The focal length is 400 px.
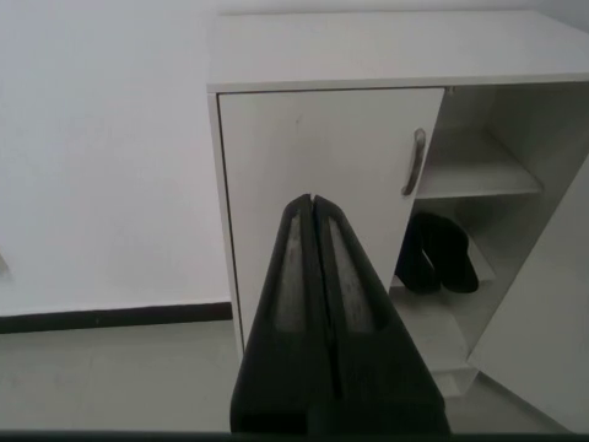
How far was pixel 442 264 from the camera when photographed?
72.1 cm

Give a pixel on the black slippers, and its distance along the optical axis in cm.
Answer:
[437,251], 74.5 cm

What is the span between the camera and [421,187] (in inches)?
22.11

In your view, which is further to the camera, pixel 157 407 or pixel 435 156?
pixel 157 407

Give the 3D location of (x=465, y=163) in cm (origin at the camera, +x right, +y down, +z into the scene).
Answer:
(26.0, -8.7, 62.3)

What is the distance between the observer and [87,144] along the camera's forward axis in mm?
667

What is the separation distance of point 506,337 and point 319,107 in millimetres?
561

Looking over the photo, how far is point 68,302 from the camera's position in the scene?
904 millimetres

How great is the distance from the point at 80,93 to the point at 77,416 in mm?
653

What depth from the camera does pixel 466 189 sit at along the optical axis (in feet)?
1.87

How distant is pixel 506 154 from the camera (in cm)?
66.5

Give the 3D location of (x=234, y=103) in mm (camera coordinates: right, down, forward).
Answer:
(-56, -109, 371)

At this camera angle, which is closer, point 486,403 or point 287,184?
point 287,184

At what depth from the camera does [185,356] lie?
36.15 inches

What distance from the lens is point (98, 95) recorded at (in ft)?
2.03

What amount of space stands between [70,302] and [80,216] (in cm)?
26.9

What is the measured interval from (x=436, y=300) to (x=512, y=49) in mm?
582

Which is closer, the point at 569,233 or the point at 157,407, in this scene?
the point at 569,233
